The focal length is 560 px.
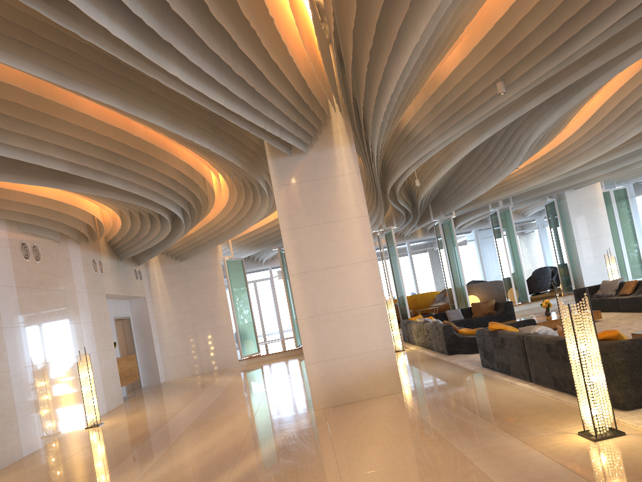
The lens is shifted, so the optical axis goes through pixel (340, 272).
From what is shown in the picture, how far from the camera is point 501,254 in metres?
18.6

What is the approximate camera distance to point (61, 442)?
895cm

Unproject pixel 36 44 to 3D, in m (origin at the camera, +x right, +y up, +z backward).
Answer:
(-2.26, 1.70, -4.13)

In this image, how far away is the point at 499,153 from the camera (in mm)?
11901

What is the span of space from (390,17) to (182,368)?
46.7ft

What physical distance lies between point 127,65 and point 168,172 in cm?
356

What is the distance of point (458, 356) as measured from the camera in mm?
10079

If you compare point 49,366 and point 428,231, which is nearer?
point 49,366

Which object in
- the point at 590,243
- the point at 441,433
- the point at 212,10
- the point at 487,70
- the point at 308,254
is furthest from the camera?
the point at 590,243

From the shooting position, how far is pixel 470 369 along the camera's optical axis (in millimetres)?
8445

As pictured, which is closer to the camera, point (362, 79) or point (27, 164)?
point (362, 79)

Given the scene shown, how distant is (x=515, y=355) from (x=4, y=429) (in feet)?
23.3

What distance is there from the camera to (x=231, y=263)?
1774 cm

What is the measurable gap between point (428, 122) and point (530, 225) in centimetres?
1910

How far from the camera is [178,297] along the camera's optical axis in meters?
17.2

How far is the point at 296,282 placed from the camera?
7683 millimetres

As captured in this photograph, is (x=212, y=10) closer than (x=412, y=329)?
Yes

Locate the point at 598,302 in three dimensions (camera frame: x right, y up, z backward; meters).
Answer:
(5.97, -0.69, -12.87)

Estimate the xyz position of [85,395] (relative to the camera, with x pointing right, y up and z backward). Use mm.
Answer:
(-4594, -2209, -10029)

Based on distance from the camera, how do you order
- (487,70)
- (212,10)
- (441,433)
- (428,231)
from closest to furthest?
(212,10) → (441,433) → (487,70) → (428,231)

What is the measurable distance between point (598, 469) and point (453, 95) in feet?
17.4

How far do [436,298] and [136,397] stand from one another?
11908 millimetres

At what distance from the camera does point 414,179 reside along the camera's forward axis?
12.9 m
